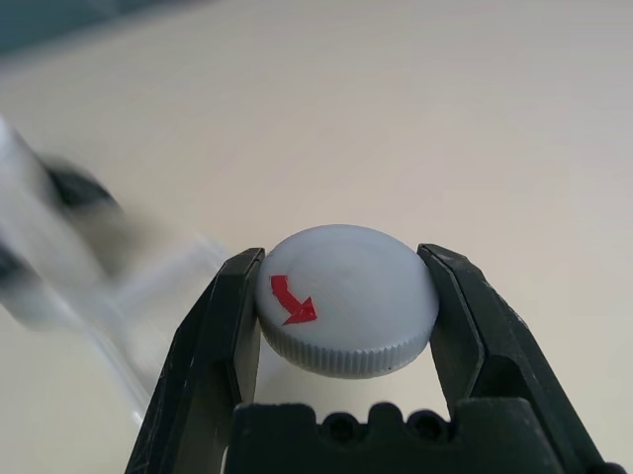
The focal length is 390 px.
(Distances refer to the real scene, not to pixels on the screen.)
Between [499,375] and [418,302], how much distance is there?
2.8cm

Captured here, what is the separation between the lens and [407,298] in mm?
104

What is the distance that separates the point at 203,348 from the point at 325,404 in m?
0.18

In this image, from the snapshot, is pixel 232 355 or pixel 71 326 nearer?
pixel 232 355

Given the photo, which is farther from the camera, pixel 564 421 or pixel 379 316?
pixel 379 316

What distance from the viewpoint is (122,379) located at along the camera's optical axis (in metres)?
0.27

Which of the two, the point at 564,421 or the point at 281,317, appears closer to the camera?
the point at 564,421

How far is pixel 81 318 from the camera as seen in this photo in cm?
29.8

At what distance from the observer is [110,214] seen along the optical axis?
0.37m

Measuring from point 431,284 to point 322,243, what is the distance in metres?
0.03

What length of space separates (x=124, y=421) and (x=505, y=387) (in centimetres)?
24.8

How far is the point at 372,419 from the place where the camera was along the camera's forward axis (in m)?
0.06

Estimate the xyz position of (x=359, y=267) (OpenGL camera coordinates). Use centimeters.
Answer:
(1.4, -0.9, -10.9)

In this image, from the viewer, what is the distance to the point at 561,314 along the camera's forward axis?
25.7 centimetres

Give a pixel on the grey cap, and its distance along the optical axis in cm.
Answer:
[346, 297], 10.3 cm

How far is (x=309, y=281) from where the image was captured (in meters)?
0.11

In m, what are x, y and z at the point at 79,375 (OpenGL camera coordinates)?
(-0.160, -0.098, -0.270)

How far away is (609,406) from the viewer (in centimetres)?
21.9
